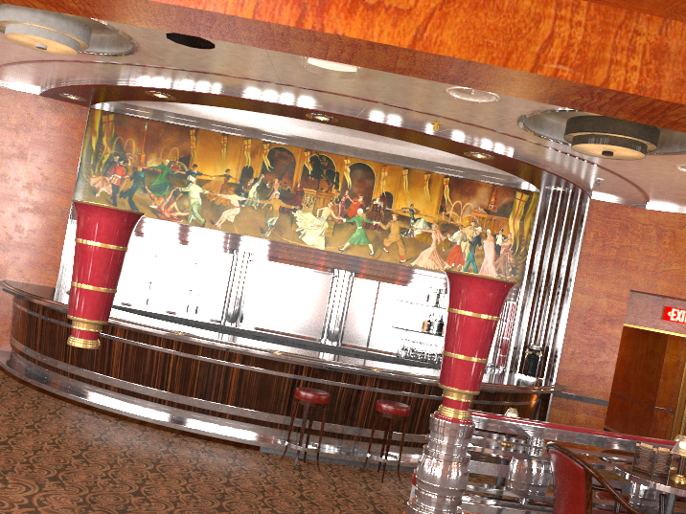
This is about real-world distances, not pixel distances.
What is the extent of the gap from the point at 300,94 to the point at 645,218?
5.59 meters

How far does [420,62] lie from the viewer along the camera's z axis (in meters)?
2.20

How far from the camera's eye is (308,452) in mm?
8609

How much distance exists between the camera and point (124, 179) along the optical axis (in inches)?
453

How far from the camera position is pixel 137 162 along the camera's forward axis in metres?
11.5

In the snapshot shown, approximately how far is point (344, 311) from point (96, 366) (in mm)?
3781

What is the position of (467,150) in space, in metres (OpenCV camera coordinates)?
(1.38, -1.18, 9.60)

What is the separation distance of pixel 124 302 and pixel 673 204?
24.3ft

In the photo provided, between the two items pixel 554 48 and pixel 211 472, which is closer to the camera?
pixel 554 48

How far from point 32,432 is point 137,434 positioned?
1093mm

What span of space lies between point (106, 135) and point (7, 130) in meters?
1.29

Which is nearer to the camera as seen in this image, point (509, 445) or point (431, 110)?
point (509, 445)

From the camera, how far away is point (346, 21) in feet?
6.83

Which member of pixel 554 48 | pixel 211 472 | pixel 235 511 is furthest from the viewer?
pixel 211 472

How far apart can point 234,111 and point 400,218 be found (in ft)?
8.80

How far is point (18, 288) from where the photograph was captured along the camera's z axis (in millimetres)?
10070

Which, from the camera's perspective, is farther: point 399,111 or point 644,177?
point 644,177

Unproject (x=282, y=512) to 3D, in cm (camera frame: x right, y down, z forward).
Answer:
(-47, 199, 654)

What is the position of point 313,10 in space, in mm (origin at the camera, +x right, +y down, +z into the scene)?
(-72, -599, 2078)

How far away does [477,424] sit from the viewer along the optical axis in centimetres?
483

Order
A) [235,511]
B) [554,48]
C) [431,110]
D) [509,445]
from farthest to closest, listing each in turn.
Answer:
1. [431,110]
2. [235,511]
3. [509,445]
4. [554,48]

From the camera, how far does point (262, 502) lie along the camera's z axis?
264 inches

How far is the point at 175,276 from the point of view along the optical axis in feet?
38.5
